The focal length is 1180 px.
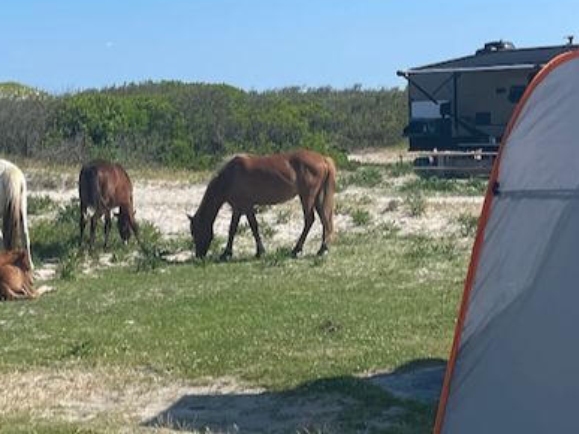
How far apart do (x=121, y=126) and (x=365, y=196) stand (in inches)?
432

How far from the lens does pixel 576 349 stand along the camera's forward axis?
14.2ft

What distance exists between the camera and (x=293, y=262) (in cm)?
1518

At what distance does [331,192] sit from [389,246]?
1.16 m

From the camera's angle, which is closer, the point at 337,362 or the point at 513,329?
the point at 513,329

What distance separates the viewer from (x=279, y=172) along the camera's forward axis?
16.3 m

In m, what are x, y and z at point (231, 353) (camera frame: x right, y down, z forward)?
(-0.47, 1.10, 9.53)

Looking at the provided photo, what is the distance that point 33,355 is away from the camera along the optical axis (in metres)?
9.77

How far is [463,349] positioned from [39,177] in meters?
20.3

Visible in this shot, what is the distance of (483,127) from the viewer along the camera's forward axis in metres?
26.1

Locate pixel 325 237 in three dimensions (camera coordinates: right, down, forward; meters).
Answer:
(0.49, 0.27, 15.90)

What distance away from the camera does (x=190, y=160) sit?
94.9 feet

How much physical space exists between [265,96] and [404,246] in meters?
27.9

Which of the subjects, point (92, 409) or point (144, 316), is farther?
point (144, 316)

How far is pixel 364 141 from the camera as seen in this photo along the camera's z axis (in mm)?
36770

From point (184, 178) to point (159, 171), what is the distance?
5.10 feet

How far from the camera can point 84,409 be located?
8085 mm

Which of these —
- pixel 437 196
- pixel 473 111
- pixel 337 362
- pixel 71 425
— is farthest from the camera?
pixel 473 111

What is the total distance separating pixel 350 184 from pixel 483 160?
3.34m

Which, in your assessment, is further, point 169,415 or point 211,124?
point 211,124

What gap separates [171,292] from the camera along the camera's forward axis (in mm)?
12877

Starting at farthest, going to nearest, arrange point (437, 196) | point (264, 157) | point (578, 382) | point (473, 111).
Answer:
point (473, 111)
point (437, 196)
point (264, 157)
point (578, 382)

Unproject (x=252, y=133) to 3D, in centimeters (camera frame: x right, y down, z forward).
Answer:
(-106, -235, 3327)
